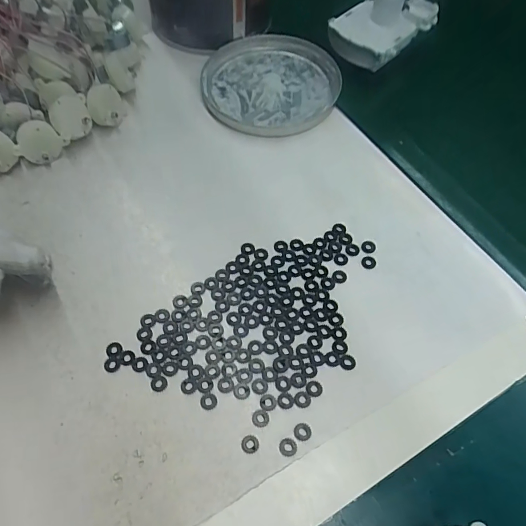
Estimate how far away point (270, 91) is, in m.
0.385
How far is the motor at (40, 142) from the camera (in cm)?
34.2
